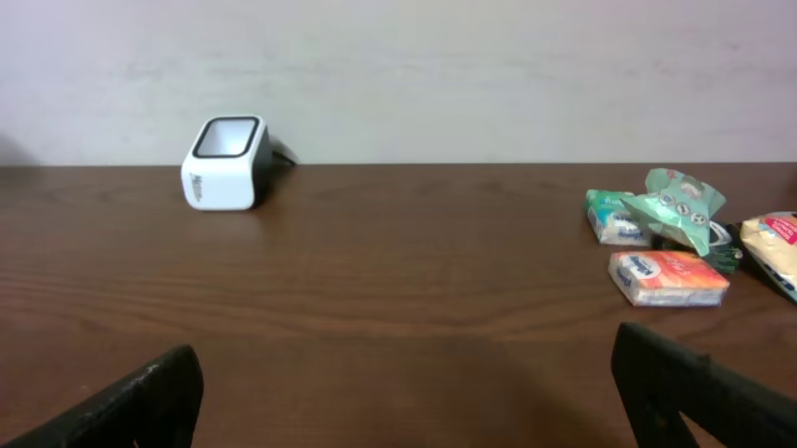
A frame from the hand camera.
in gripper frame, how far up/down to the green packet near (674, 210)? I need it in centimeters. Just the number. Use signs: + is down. 7.1
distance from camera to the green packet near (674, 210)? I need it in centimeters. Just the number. 36.4
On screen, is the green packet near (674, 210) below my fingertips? no
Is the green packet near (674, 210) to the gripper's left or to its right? right
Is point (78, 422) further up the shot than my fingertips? no
